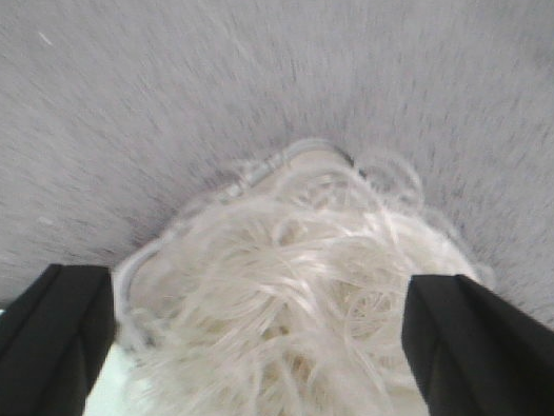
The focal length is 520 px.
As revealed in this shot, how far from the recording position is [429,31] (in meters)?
0.389

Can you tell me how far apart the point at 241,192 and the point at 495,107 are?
19.2cm

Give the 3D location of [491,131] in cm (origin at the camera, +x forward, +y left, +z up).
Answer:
(35.7, -14.7, 5.3)

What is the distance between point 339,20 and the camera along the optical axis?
15.19 inches

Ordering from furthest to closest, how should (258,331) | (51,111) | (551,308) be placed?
1. (51,111)
2. (551,308)
3. (258,331)

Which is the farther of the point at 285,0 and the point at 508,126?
the point at 285,0

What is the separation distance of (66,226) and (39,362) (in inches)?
9.70

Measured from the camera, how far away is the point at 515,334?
0.082m

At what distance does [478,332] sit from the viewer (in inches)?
3.51

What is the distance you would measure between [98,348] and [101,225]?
22.4 cm

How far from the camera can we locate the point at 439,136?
0.353 metres

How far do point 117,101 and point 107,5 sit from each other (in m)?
0.085

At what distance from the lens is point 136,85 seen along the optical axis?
0.349 metres

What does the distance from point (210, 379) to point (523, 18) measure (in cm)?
35.2

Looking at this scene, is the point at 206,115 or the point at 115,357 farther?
the point at 206,115

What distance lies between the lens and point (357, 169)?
29.6cm

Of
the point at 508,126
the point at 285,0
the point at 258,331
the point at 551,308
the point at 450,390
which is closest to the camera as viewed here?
the point at 450,390

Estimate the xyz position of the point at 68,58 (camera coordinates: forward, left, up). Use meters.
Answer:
(0.354, 0.144, 0.104)

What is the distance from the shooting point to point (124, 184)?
0.319m

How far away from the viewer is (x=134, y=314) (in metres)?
0.274

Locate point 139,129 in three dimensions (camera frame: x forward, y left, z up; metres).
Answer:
(0.336, 0.090, 0.052)

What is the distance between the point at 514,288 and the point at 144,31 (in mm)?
299

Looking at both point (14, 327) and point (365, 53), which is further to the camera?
point (365, 53)
